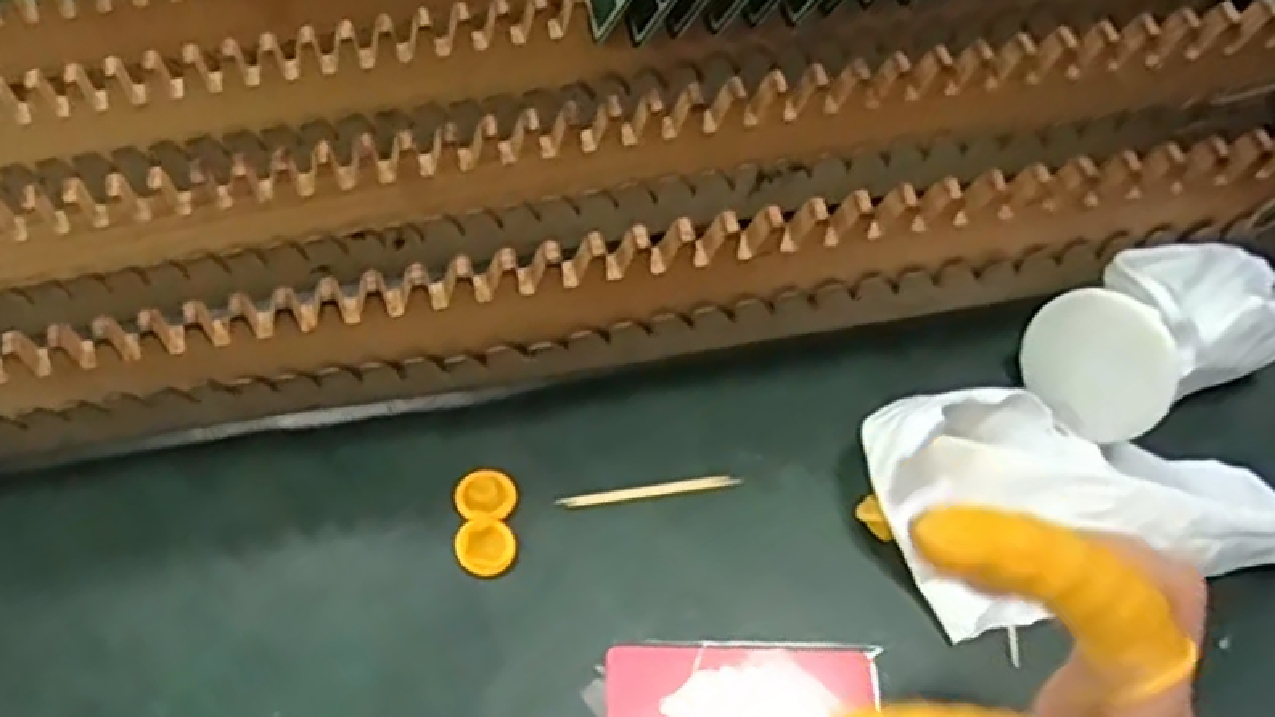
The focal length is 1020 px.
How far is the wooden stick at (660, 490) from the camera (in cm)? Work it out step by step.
Opposite edges: (557, 504), (741, 478)
Actual span ≈ 6.6 cm
Span in the image = √((741 − 557)² + (504 − 478)²) = 186 px
Depth = focal length × actual span ÷ span in the image = 1020 × 6.6 ÷ 186 = 36.2 cm
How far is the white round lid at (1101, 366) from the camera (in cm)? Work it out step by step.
Opposite edges: (1018, 366), (1182, 366)
Actual span ≈ 5.6 cm
Span in the image = 1182 − 1018 = 164 px
Depth = focal length × actual span ÷ span in the image = 1020 × 5.6 ÷ 164 = 34.8 cm
